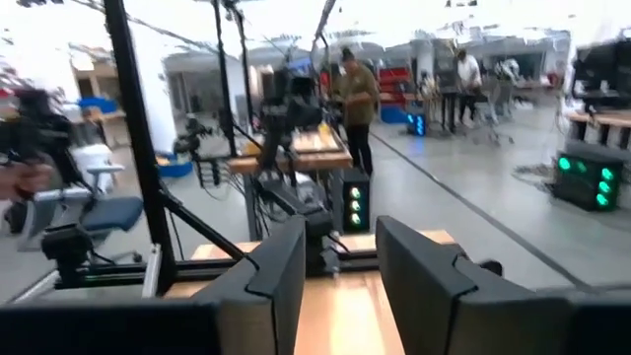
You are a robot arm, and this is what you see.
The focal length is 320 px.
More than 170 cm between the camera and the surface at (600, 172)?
yep
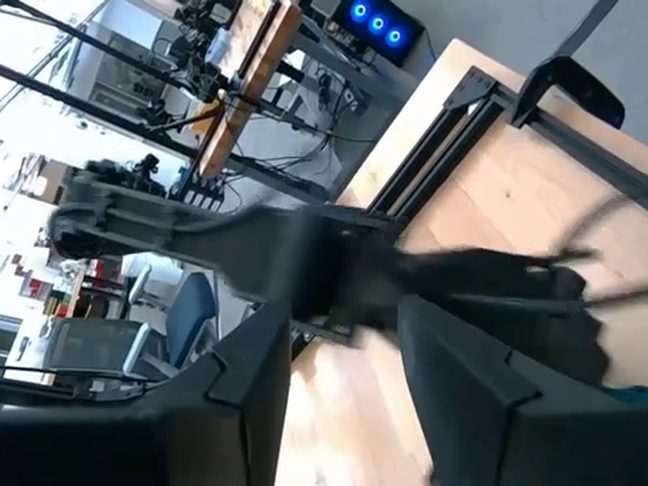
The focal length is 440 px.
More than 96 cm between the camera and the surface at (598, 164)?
nope
